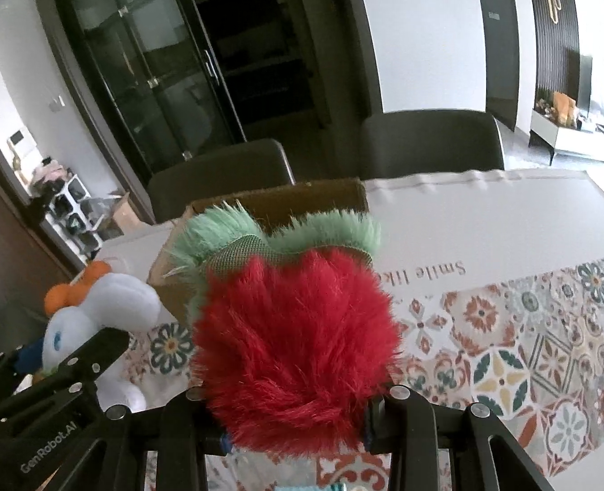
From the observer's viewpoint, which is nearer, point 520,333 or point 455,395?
point 455,395

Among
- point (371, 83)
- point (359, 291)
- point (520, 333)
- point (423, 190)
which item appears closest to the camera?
point (359, 291)

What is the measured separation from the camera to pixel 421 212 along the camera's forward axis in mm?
472

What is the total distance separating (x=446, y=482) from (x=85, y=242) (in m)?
2.191

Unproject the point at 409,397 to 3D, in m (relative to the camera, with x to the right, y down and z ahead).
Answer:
(0.032, 0.044, 0.068)

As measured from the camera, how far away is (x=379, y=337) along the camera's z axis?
72mm

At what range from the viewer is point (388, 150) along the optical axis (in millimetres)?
577

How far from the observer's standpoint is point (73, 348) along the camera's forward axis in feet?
0.339

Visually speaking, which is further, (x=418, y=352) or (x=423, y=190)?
(x=423, y=190)

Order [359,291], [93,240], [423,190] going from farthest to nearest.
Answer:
[93,240], [423,190], [359,291]

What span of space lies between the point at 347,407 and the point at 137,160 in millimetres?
1869

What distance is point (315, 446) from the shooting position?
2.52 inches

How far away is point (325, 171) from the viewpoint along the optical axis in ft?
6.476

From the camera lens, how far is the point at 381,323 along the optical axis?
2.91 inches

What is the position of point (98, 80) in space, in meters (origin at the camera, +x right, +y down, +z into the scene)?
(-1.164, -1.002, 1.066)

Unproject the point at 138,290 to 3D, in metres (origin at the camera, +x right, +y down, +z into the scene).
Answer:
(-0.083, 0.021, 0.122)

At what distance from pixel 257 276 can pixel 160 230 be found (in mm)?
653

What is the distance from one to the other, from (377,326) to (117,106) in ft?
5.959

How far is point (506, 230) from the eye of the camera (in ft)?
1.297

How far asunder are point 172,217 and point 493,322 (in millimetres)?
711

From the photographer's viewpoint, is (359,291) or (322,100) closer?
(359,291)

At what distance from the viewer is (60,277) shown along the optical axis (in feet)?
4.839

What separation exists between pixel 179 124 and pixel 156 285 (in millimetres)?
1438
